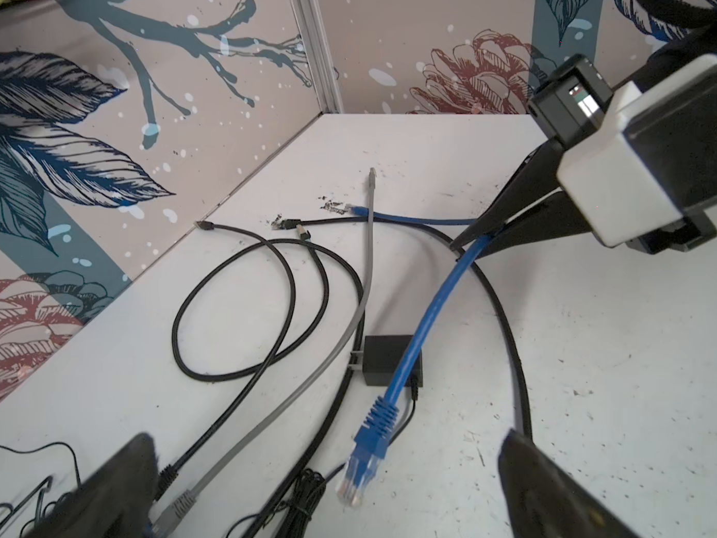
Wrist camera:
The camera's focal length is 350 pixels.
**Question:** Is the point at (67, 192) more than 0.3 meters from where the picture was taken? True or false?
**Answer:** True.

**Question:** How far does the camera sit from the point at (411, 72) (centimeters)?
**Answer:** 69.2

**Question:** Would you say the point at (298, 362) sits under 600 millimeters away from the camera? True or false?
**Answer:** True.

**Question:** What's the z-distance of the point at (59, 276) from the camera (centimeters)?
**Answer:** 45.4

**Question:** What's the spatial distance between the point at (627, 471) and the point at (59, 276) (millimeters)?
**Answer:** 640

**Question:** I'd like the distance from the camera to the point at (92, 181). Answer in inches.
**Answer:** 18.3

